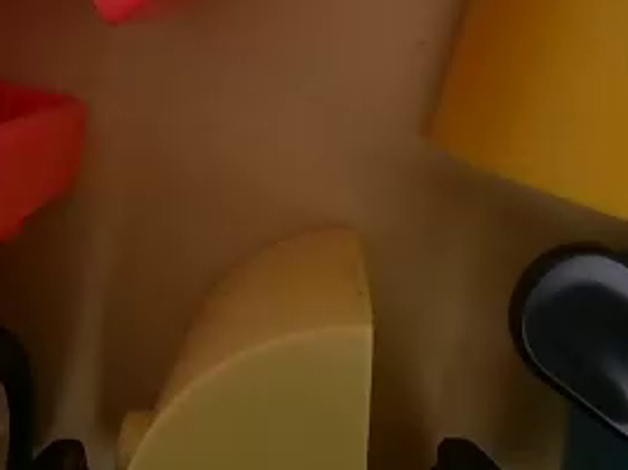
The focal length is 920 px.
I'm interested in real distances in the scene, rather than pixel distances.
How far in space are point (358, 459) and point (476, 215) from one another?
0.037m

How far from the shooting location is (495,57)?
8.8 centimetres

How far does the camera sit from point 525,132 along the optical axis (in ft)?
0.277

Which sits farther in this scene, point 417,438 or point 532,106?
point 417,438

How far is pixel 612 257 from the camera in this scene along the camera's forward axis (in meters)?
0.078

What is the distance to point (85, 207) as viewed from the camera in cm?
10.2

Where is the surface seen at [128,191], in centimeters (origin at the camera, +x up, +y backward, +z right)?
(0.5, -10.2, -2.1)

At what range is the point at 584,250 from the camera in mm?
79

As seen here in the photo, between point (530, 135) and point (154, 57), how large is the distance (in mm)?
41

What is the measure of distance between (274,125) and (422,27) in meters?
0.019

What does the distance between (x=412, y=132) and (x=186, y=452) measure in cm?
4.4

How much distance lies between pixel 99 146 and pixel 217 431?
0.041 metres

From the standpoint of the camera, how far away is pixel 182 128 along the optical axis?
10.0 cm

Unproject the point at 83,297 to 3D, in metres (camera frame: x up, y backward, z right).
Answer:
(-0.007, -0.104, -0.026)

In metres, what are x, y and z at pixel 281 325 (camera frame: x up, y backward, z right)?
(-0.007, -0.075, -0.003)

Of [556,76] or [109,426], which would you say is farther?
[109,426]

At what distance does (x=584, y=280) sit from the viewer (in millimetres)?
78

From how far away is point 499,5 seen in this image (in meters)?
0.089

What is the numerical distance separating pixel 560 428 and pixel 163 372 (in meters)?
0.045

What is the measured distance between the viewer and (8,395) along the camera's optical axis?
0.322 ft
